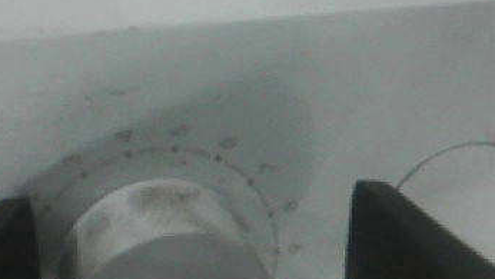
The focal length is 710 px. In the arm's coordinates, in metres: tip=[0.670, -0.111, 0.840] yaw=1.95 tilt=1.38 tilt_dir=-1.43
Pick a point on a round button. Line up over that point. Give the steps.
Round button: pixel (468, 198)
Spot straight below the gripper: (176, 242)
Offset right in the picture ≈ -0.005 m (measured parallel to the ground, though from here the point appears right of the landing spot)
Offset up in the picture ≈ 0.003 m
Picture right, in the arm's axes = (cos(yaw), sin(yaw)) = (cos(1.95), sin(1.95)) = (-0.370, 0.929)
Picture up, in the arm's axes = (-sin(yaw), cos(yaw)) = (-0.929, -0.370)
Move = offset right * picture right + offset up * picture up = -0.005 * (-0.370, 0.929) + 0.003 * (-0.929, -0.370) = (-0.001, -0.006) m
New position = tip + move = (0.670, -0.111) + (-0.001, -0.006) = (0.669, -0.117) m
Length of the move = sqrt((-0.001)^2 + (-0.006)^2) = 0.006 m
Lined up to begin with (within 0.02 m)? 0.006 < 0.02, so yes
